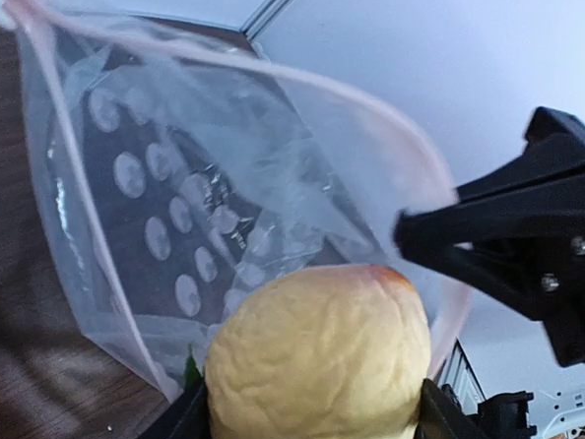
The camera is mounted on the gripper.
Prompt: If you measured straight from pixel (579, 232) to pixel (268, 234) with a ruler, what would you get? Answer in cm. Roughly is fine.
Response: 30 centimeters

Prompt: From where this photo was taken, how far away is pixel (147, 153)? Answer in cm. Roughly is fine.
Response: 29 centimeters

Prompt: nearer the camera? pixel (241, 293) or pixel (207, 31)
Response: pixel (241, 293)

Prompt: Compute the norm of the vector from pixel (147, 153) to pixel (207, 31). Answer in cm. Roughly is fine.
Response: 29 centimeters

